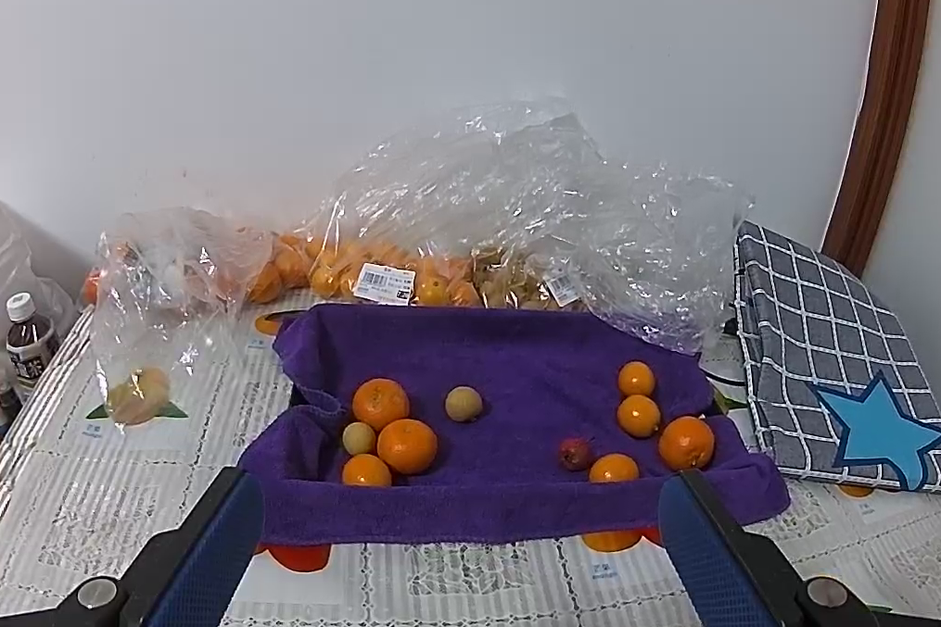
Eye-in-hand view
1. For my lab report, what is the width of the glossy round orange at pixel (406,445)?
about 0.039 m
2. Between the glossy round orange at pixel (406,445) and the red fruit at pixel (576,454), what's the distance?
about 0.119 m
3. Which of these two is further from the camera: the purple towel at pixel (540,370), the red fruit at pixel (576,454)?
the purple towel
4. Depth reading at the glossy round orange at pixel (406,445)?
about 0.372 m
